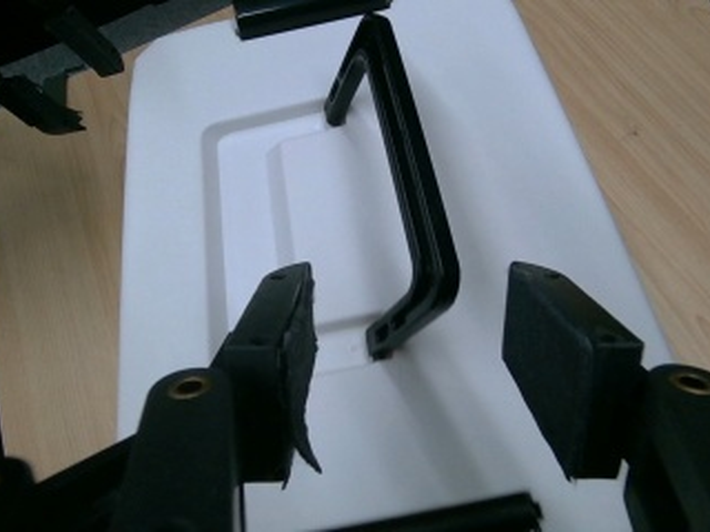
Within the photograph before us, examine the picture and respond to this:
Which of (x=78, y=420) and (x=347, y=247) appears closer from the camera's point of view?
(x=347, y=247)

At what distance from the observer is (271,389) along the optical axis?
0.073m

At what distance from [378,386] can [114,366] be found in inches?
9.40

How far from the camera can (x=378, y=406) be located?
149mm

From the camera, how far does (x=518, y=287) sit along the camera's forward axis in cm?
9.3

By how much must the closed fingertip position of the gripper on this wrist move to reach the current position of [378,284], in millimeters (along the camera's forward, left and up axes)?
(55, 4, 2)

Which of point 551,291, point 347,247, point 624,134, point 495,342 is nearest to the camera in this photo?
point 551,291

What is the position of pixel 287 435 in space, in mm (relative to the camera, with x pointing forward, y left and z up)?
(76, 11, -27)

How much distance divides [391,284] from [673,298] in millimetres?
218

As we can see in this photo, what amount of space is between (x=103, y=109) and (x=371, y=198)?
13.51 inches

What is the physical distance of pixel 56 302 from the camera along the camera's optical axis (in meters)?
0.347

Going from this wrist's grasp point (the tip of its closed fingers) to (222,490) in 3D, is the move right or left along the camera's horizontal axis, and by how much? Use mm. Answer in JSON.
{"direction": "left", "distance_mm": 26}

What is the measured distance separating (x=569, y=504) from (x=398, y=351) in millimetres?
63

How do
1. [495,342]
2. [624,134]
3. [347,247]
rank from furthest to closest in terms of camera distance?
[624,134] > [347,247] > [495,342]

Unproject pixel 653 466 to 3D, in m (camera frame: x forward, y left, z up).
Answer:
(0.064, -0.041, -0.027)

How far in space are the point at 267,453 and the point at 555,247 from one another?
0.123m

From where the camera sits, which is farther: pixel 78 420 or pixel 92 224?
pixel 92 224

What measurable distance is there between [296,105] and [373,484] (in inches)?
5.92

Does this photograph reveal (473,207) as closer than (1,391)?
Yes

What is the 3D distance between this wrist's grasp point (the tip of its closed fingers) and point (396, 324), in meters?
0.029

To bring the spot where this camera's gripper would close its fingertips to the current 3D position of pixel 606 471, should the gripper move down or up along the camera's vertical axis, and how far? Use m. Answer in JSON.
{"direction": "down", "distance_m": 0.024}

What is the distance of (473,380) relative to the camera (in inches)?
5.83

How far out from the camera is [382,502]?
0.137 metres

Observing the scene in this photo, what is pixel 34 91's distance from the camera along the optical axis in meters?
0.256

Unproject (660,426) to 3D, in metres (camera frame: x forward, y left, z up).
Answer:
(0.061, -0.040, -0.021)

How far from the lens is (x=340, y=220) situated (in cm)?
18.0

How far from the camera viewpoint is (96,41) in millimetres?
285
